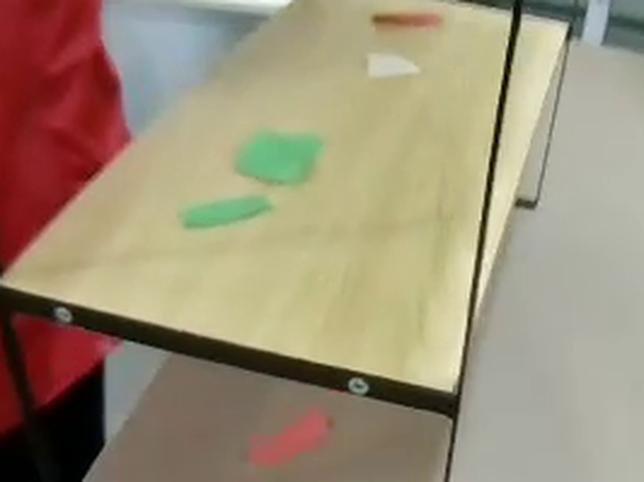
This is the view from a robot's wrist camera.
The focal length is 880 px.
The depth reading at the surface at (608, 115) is 86.6cm.
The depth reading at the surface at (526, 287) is 63.0cm.
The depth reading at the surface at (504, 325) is 59.3cm.
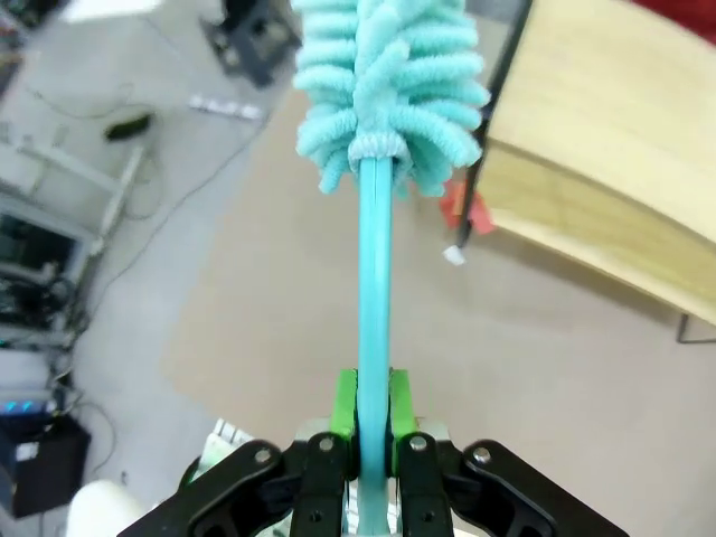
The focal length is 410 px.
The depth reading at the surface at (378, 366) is 11.8cm.
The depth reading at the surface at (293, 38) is 170.8cm.
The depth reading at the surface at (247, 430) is 60.8cm.
